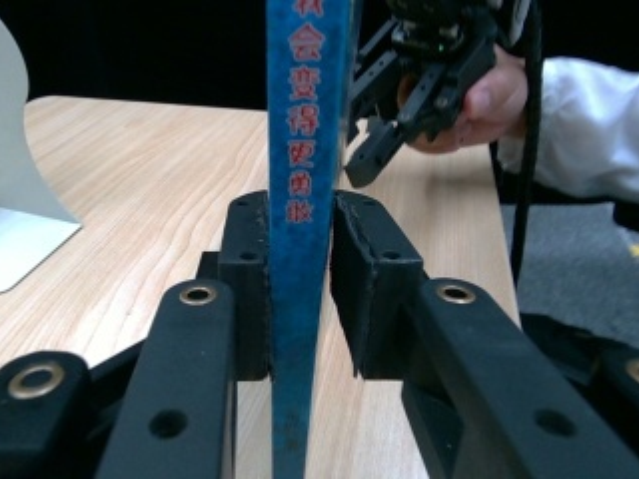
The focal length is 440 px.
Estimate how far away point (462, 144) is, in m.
0.324
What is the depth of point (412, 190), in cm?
38.6
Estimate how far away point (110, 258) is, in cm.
32.2
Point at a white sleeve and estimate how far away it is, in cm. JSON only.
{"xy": [618, 114], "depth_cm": 32.4}
